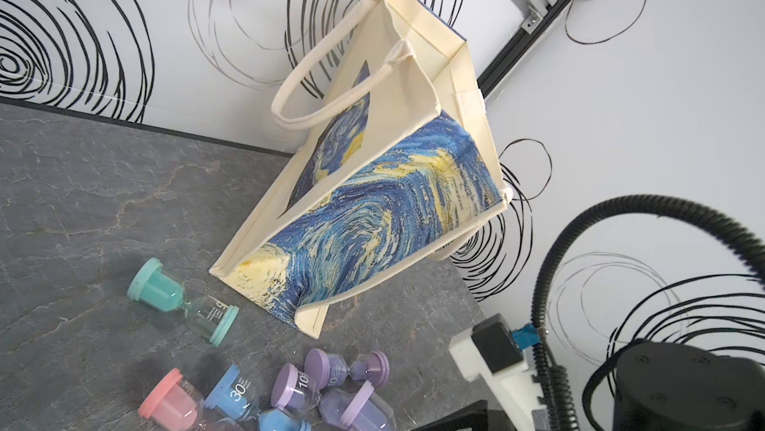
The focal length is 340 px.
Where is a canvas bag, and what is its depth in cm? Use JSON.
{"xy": [390, 184], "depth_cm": 34.1}
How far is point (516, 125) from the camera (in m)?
0.724
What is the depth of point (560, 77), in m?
0.661
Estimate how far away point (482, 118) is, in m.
0.443
